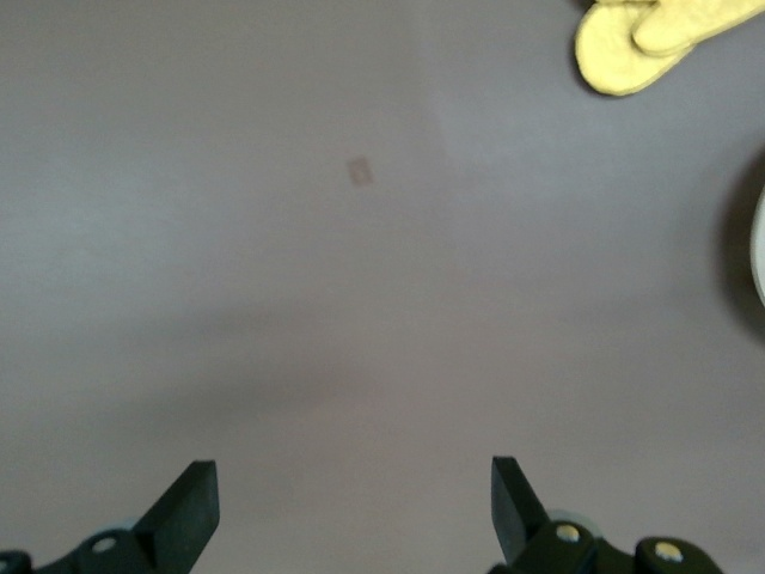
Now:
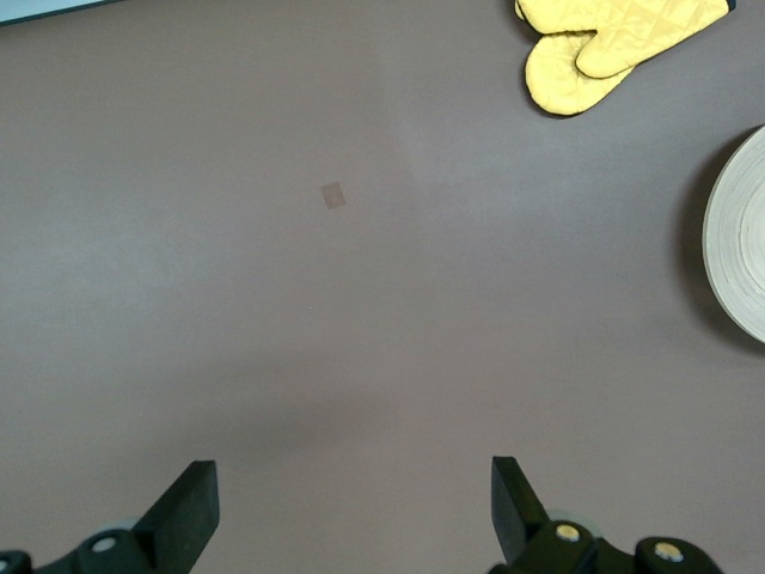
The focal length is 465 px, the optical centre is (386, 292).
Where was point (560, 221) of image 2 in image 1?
[600, 210]
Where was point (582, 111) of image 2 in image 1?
[635, 92]
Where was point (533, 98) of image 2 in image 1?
[583, 74]
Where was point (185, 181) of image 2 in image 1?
[199, 148]
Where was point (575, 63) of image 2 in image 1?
[632, 38]
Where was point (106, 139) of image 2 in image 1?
[112, 97]
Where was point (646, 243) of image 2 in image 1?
[688, 237]
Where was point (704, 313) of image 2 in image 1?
[741, 313]
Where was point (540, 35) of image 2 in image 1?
[595, 2]
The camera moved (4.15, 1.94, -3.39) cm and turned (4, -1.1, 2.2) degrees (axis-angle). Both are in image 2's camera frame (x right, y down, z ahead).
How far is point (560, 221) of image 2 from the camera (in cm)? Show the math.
Match in image 1: (600, 210)
Lens distortion: small
Without the rotation = (600, 210) rotated by (-4, 1.1, -2.2) degrees = (606, 234)
Parallax in x = 606 - 560 = 46 px
Pixels from centre = 606 - 386 = 220 px
Depth = (focal length * move right - pixels from centre * move ahead) / parallax = (465 * 4.15 - 220 * (-3.39)) / 46 = (1929.75 - (-745.8)) / 46 = 2675.55 / 46 = 58.2 cm
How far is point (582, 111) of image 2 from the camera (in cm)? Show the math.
Match in image 1: (635, 92)
Lens distortion: small
Without the rotation = (635, 92) rotated by (-4, 1.1, -2.2) degrees = (632, 118)
Parallax in x = 632 - 582 = 50 px
Pixels from centre = 632 - 386 = 246 px
Depth = (focal length * move right - pixels from centre * move ahead) / parallax = (465 * 4.15 - 246 * (-3.39)) / 50 = (1929.75 - (-833.94)) / 50 = 2763.69 / 50 = 55.3 cm
